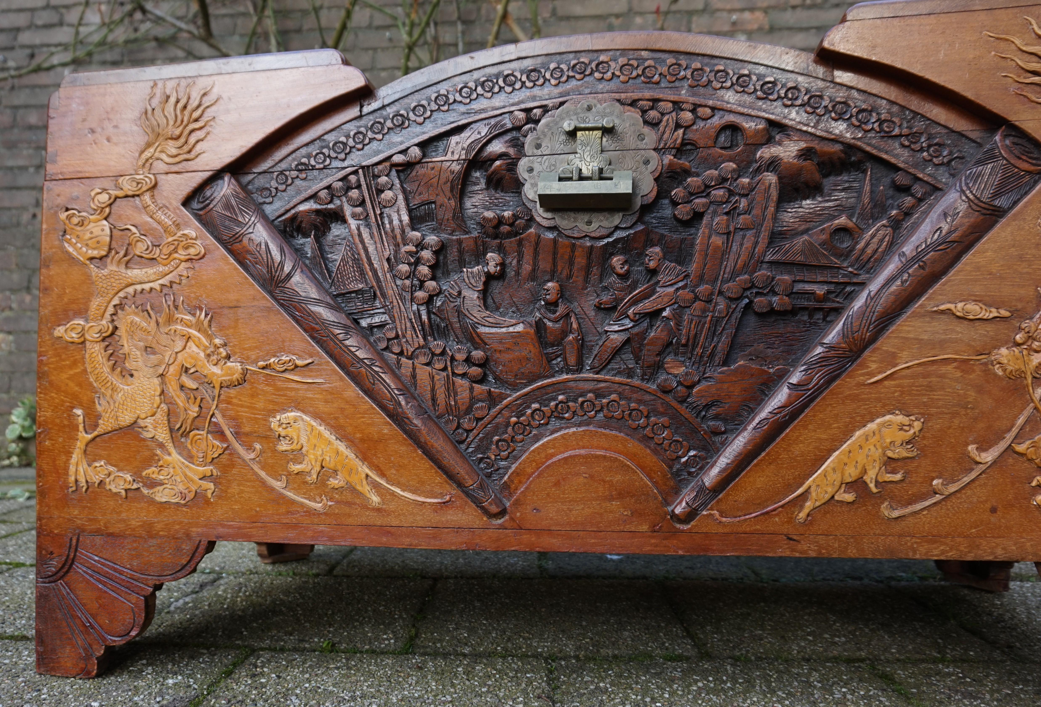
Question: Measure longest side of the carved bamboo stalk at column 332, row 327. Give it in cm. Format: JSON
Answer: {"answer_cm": 40.2}

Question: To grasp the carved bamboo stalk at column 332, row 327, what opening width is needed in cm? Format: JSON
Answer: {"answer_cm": 3.6}

